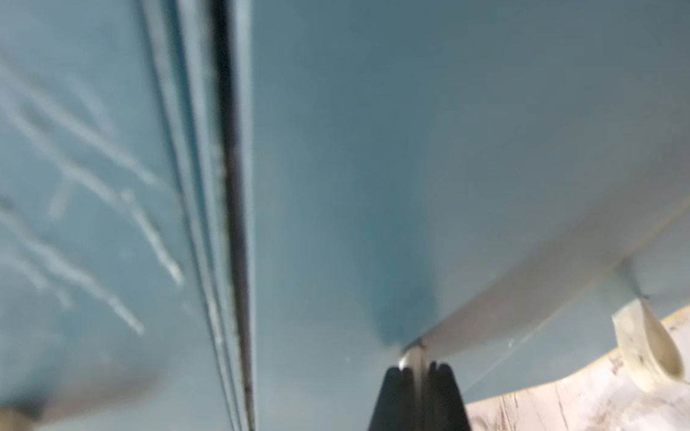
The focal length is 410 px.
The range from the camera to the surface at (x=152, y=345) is 73 mm.
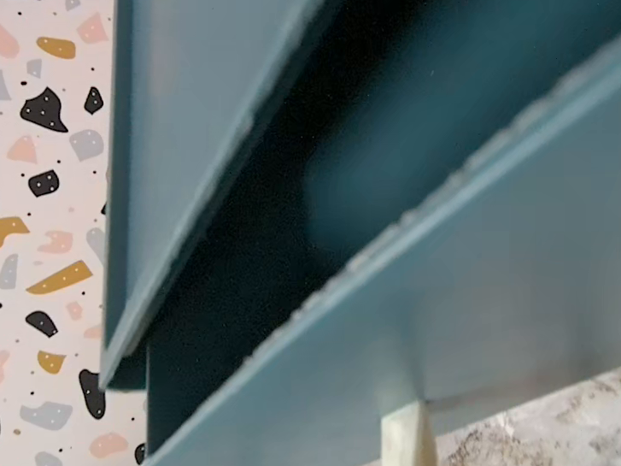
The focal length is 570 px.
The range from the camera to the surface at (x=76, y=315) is 660 mm.
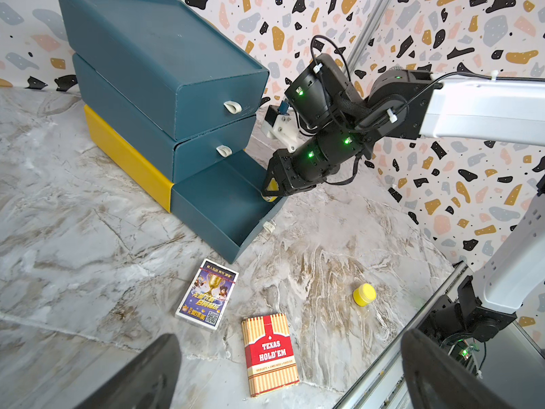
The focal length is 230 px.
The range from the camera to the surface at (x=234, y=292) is 378 mm.
